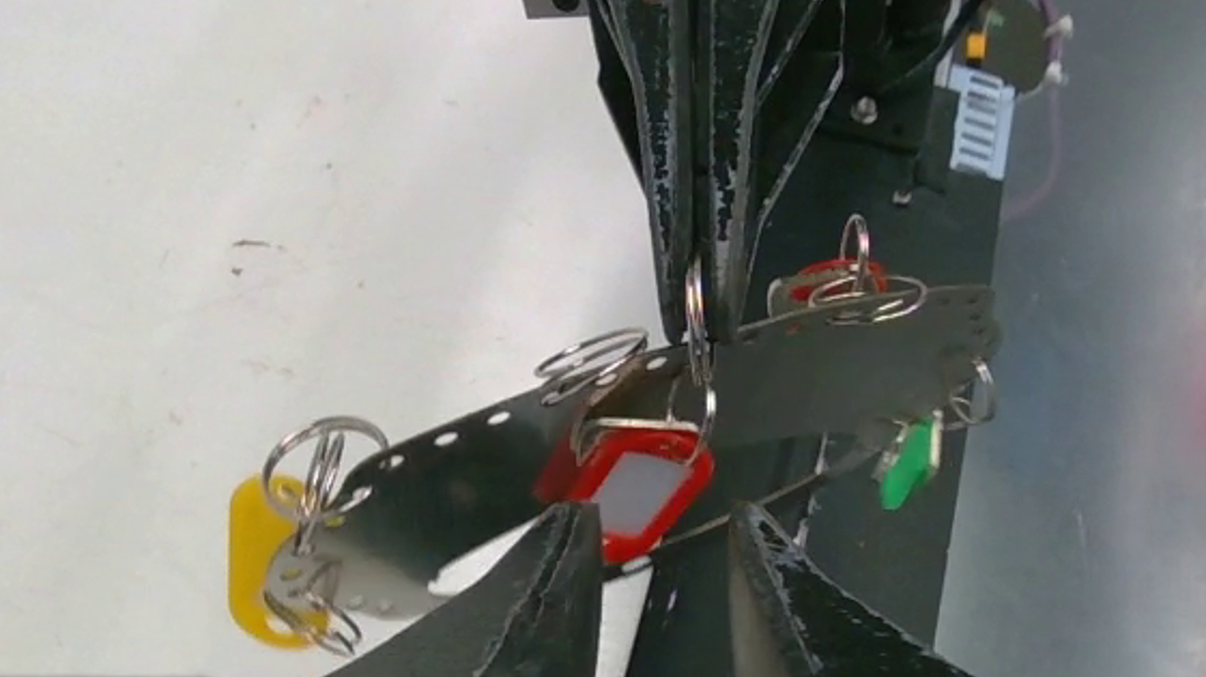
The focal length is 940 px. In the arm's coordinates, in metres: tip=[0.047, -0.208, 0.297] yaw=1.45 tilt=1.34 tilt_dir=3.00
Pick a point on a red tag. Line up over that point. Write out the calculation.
Red tag: at (643, 473)
Spot straight below the gripper: (657, 542)
Error right in the picture ≈ -0.003 m
Error up in the picture ≈ 0.010 m
Picture right, in the arm's axes = (cos(yaw), sin(yaw)) = (cos(1.45), sin(1.45)) = (0.121, 0.993)
Picture up, in the arm's axes = (-sin(yaw), cos(yaw)) = (-0.993, 0.121)
Move = error right × picture right + error up × picture up = -0.003 × (0.121, 0.993) + 0.010 × (-0.993, 0.121) = (-0.010, -0.002) m
Target = tip + move = (0.047, -0.208) + (-0.010, -0.002) = (0.037, -0.210) m
Distance to move = √((-0.010)² + (-0.002)²) = 0.010 m
Lined up to begin with (within 0.02 m)? 0.010 < 0.02, so yes
